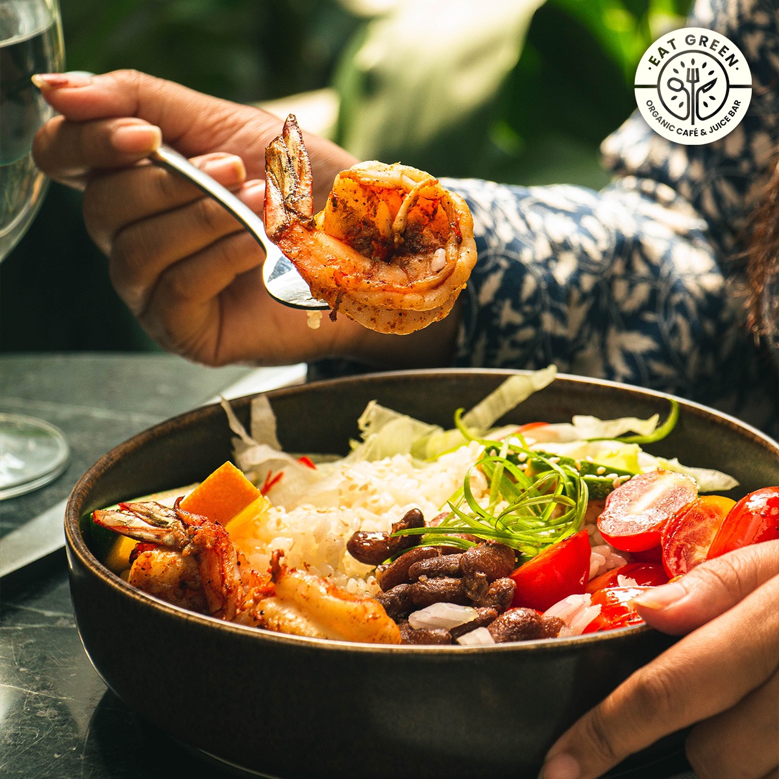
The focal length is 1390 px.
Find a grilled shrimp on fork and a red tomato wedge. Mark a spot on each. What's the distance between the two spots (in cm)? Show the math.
Grilled shrimp on fork: pixel (370, 237), depth: about 36.6 cm
Red tomato wedge: pixel (644, 507), depth: about 39.0 cm
Gap in the image plane: about 10.6 cm
Depth gap = 39.0 - 36.6 = 2.4 cm
Total distance = sqrt(gap in the image plane^2 + depth gap^2) = sqrt(10.6^2 + 2.4^2) = 10.9 cm
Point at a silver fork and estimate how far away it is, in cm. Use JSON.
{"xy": [275, 259], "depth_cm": 39.0}
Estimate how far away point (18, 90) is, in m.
0.450
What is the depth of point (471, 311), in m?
0.508
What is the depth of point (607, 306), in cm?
55.1
